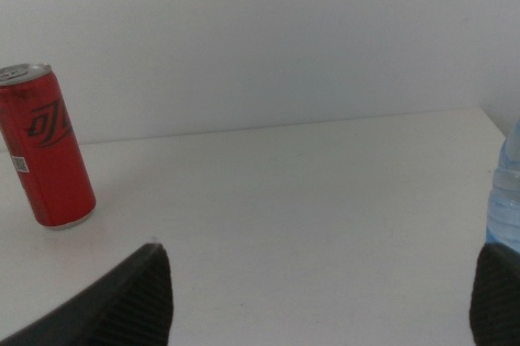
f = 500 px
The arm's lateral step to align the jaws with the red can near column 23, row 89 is 0.232 m to the left.
